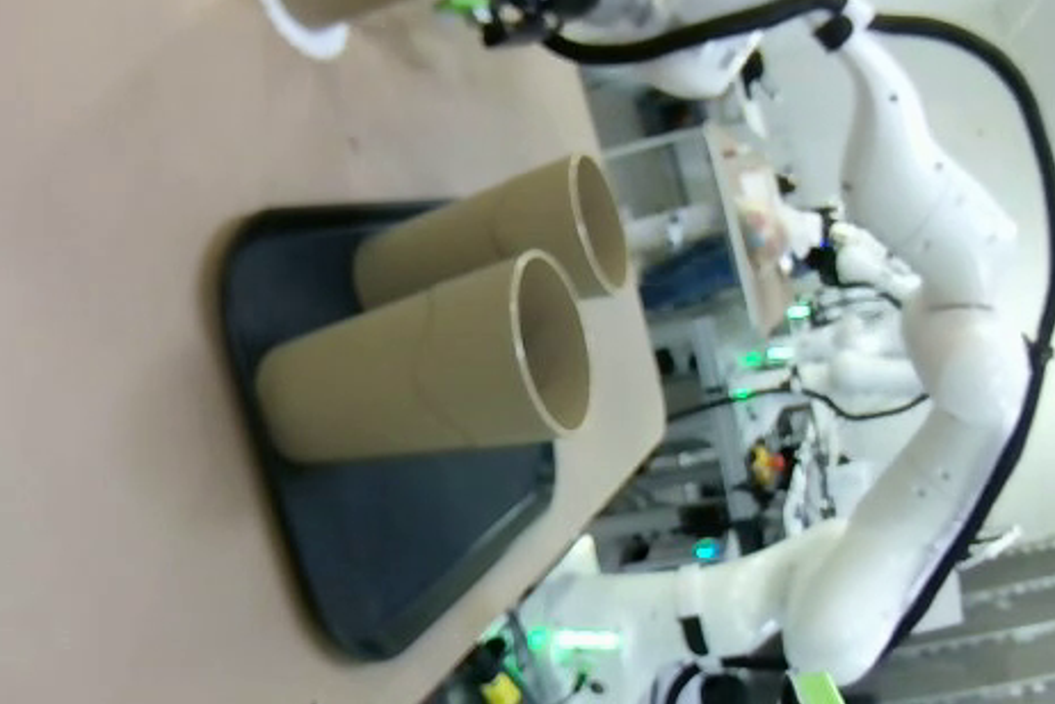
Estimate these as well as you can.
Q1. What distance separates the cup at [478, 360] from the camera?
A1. approx. 345 mm

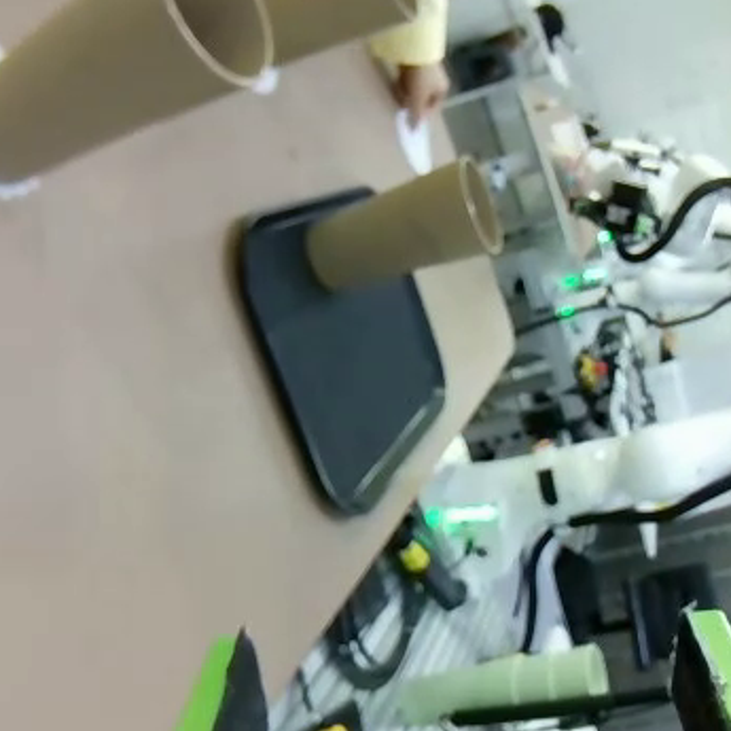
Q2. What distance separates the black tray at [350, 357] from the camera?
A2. approx. 710 mm

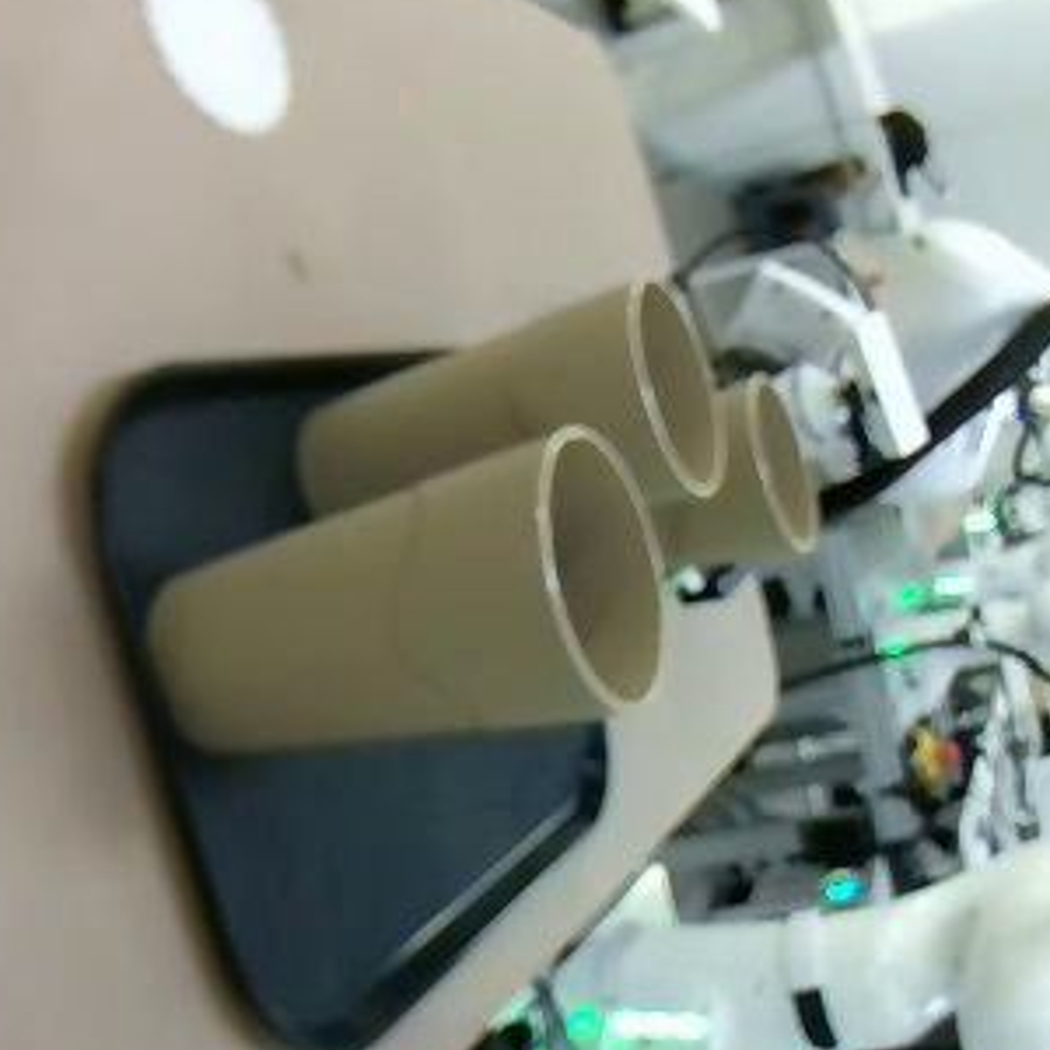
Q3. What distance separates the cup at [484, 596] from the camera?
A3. approx. 345 mm

